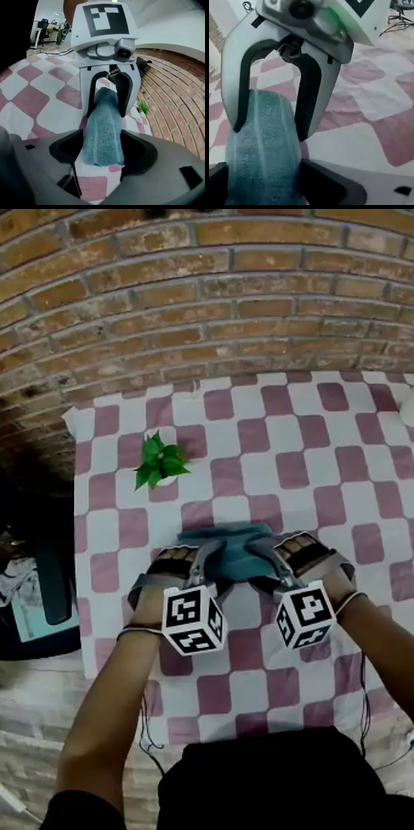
What's the camera-distance offset of the spot at <210, 140> beyond the spot at <303, 65>?
2.7 cm.
Which is closer to the camera if you compare the spot at <243, 192> and the spot at <279, 120>?
The spot at <243, 192>.
Work out how far the spot at <218, 111> is from the camera's viewpoint.
21.6 cm.
